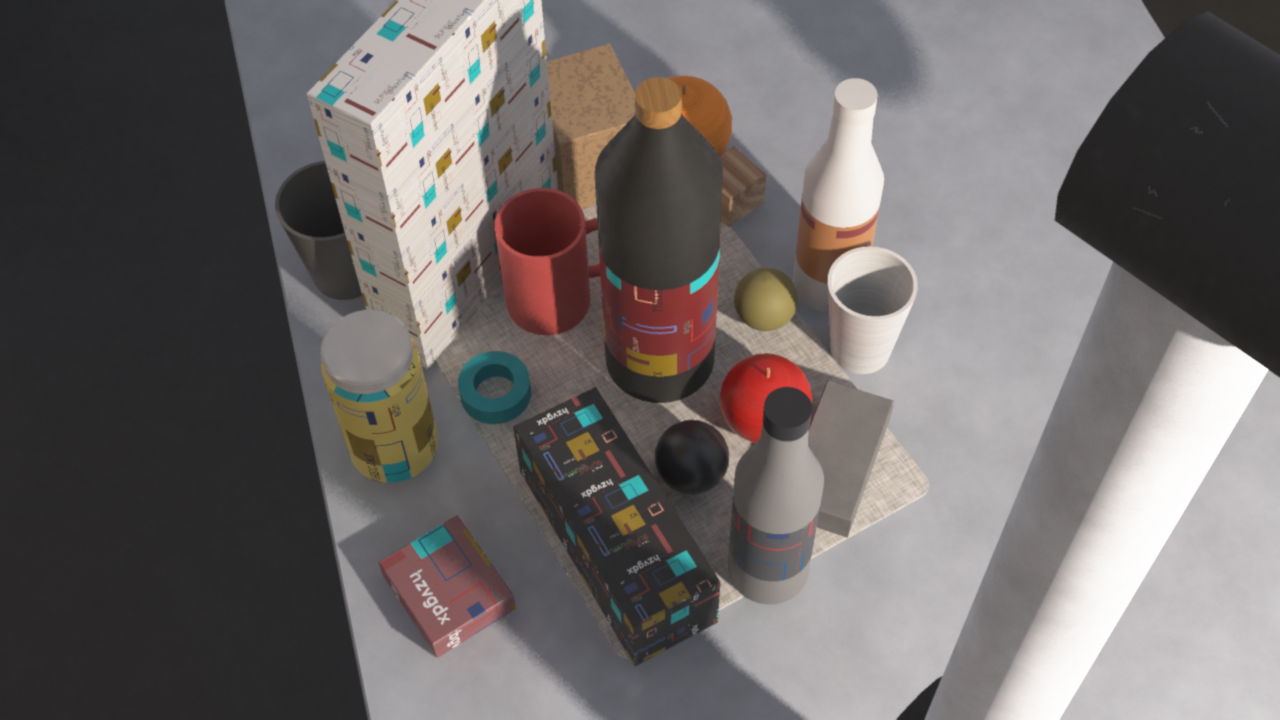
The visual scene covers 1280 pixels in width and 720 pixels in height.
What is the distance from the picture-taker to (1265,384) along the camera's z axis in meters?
1.282

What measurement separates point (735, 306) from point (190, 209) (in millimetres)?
1118

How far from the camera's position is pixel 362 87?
1.063 meters

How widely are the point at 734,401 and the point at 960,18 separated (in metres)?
0.503

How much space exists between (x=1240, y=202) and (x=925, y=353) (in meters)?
0.844

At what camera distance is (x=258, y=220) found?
215.8cm

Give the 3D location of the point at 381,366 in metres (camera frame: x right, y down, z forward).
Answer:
(-0.181, 0.005, 1.131)

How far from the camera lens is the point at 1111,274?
0.543m

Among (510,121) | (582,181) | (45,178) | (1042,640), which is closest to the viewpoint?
(1042,640)

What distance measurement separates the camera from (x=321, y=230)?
1340 mm

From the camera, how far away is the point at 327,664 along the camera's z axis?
1.818m

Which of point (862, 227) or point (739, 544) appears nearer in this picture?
point (739, 544)

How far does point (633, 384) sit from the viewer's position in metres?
1.264

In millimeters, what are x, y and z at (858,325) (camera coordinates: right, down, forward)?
(165, -26, 1222)

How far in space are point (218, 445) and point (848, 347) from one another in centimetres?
98.9

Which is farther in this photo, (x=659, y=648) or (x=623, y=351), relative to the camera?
(x=623, y=351)

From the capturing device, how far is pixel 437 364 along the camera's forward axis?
1.302 m
